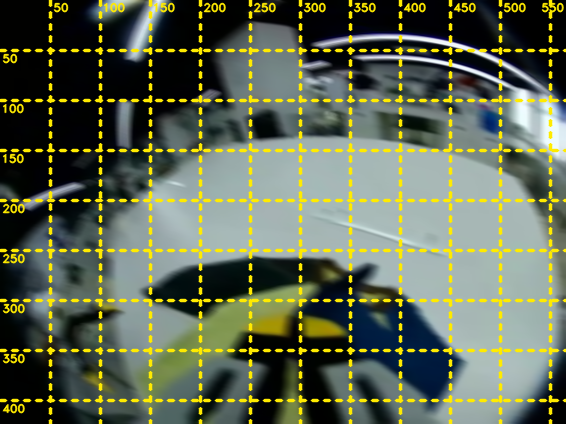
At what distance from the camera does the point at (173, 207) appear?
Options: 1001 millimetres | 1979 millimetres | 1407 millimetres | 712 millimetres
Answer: 712 millimetres
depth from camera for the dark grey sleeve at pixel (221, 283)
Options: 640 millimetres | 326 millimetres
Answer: 326 millimetres
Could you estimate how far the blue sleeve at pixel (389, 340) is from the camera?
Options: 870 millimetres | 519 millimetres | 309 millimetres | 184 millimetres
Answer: 184 millimetres
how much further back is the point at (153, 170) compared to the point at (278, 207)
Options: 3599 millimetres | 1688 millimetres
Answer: 3599 millimetres
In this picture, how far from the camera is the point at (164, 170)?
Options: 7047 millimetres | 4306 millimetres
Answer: 4306 millimetres
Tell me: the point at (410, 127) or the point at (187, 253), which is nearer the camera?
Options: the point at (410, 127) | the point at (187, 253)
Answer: the point at (187, 253)
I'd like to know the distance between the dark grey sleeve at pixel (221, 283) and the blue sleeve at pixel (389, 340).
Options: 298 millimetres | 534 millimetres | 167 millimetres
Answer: 298 millimetres
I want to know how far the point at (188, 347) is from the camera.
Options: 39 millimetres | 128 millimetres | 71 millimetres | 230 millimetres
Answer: 230 millimetres
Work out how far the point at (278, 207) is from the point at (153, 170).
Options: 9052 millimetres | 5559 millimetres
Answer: 5559 millimetres
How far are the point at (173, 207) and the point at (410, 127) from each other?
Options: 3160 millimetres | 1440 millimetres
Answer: 3160 millimetres
